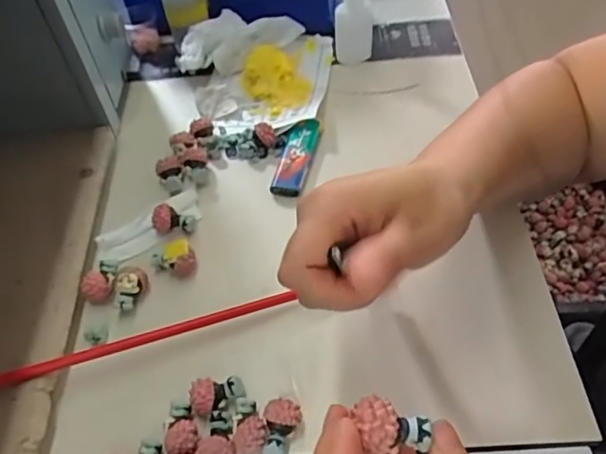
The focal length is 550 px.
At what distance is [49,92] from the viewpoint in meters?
0.47

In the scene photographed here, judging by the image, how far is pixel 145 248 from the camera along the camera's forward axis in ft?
1.26

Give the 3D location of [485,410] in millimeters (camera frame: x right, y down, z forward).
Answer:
(99, 100, 300)

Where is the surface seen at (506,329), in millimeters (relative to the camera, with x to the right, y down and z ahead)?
(120, 60, 326)

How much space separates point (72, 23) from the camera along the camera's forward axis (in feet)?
1.32

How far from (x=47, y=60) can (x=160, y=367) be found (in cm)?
26.9

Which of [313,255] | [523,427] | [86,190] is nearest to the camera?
[313,255]

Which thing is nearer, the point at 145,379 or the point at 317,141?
the point at 145,379

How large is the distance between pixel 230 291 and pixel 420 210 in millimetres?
178

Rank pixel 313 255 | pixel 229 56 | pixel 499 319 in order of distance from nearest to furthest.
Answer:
pixel 313 255 → pixel 499 319 → pixel 229 56

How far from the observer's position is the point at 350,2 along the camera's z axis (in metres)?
0.47

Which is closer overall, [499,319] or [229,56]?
[499,319]

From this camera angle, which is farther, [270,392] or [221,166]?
[221,166]

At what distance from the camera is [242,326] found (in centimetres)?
34.5

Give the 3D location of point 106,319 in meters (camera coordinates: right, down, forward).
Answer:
(-0.126, 0.059, 0.352)

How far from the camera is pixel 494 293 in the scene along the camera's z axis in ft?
1.10

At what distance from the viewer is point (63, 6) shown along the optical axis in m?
0.39

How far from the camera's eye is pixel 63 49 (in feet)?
1.40

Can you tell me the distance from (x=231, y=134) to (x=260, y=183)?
6.0 cm

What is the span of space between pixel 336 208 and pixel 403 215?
0.03 m

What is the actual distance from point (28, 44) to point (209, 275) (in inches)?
9.09

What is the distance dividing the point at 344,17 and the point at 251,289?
0.826ft

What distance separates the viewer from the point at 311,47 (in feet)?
1.72
